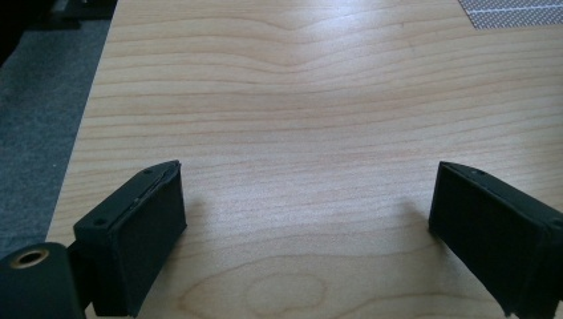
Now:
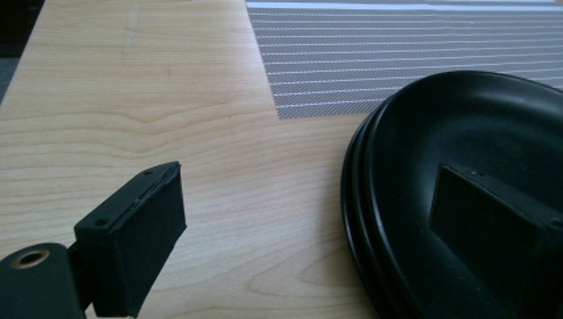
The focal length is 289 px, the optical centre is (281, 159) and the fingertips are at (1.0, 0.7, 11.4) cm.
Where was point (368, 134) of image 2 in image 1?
out of view
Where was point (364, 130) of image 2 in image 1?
out of view
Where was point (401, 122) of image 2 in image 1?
out of view
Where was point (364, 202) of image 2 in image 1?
out of view
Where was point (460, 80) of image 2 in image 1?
out of view
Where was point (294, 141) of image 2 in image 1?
[505, 58]
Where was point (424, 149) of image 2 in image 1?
out of view
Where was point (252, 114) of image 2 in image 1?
[434, 22]
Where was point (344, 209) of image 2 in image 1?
out of view
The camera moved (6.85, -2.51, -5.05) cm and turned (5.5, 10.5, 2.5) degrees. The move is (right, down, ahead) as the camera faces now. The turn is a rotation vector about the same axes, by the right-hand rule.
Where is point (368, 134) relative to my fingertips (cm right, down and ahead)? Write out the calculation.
Match in image 1: out of view, so can't triangulate
Estimated depth ~ 16.4 cm
Right of the camera = (x - centre x) * depth / focal length = (368 - 281) * 16.4 / 289 = 4.9 cm
Down from the camera = (y - centre y) * depth / focal length = (134 - 159) * 16.4 / 289 = -1.4 cm
From the fingertips = (right, down, depth) - fingertips = (4.9, -1.4, 16.4) - (1.0, 0.7, 11.4) = (3.9, -2.1, 5.0) cm
Between the fingers? no
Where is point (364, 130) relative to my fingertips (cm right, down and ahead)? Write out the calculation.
Match in image 1: out of view, so can't triangulate
Estimated depth ~ 17.0 cm
Right of the camera = (x - centre x) * depth / focal length = (364 - 281) * 17.0 / 289 = 4.9 cm
Down from the camera = (y - centre y) * depth / focal length = (130 - 159) * 17.0 / 289 = -1.7 cm
From the fingertips = (right, down, depth) - fingertips = (4.9, -1.7, 17.0) - (1.0, 0.7, 11.4) = (3.9, -2.4, 5.6) cm
Between the fingers? no
